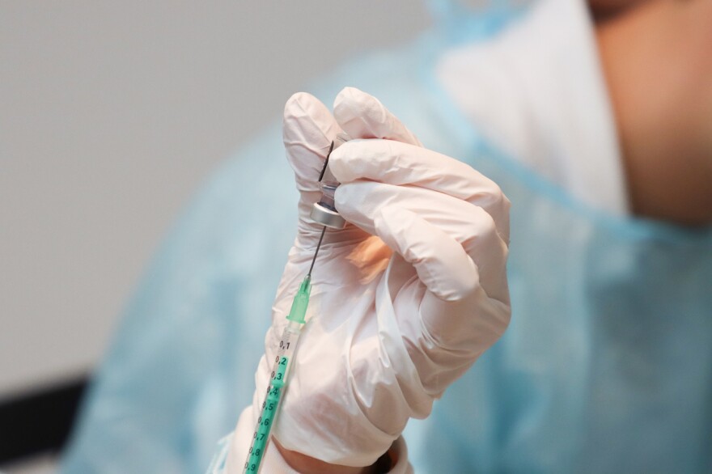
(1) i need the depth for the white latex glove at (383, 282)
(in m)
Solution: I'd estimate 0.42m.
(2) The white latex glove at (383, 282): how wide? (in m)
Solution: Approximately 0.08m.
